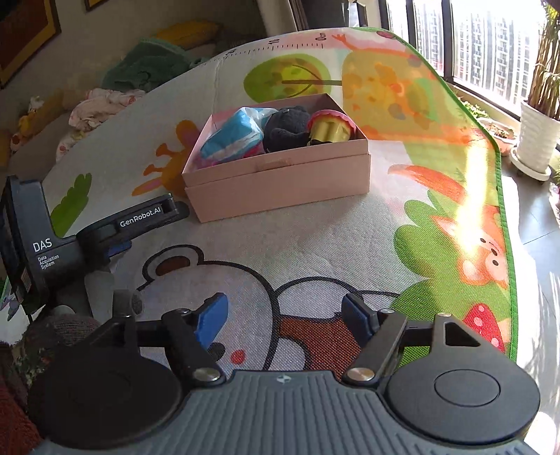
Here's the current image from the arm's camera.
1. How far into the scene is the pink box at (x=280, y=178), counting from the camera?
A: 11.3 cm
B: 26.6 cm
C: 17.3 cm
B
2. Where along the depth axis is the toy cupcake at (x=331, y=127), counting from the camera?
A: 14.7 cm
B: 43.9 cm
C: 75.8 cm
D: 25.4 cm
D
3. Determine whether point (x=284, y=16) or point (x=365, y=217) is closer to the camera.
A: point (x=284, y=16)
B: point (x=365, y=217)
B
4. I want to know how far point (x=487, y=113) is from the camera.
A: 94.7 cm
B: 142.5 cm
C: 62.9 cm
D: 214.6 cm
B
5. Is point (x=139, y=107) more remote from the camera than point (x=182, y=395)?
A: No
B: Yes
B
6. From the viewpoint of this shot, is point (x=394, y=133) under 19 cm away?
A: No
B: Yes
A
